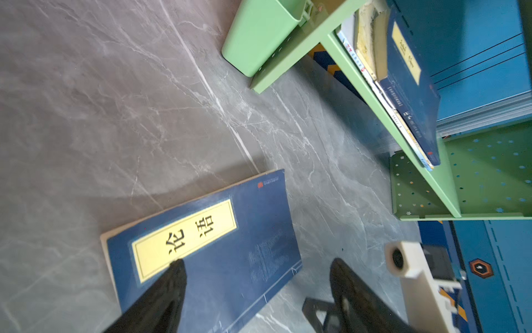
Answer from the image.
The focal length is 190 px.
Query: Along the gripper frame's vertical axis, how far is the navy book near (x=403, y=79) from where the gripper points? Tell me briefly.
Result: Looks like 7.1 centimeters up.
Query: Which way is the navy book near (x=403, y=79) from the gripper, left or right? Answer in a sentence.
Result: Pretty sure it's right.
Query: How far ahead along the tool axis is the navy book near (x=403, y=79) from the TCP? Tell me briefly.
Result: 20.2 centimeters from the fingertips.
